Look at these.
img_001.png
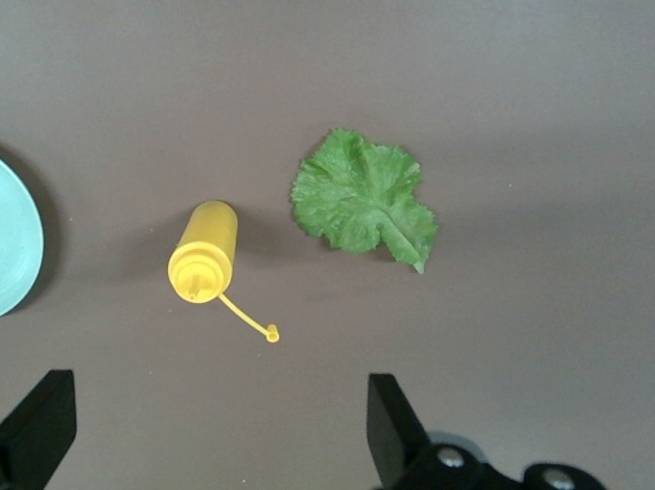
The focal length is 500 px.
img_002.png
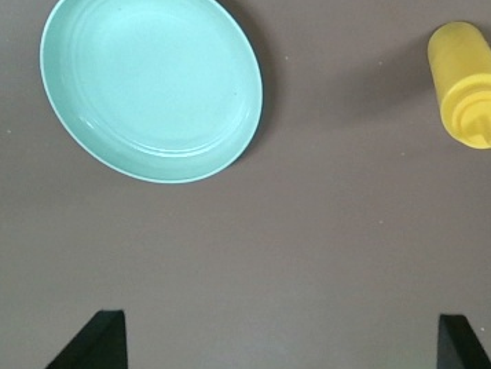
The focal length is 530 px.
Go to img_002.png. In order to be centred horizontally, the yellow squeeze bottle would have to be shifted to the left.
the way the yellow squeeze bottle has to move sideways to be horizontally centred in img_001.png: right.
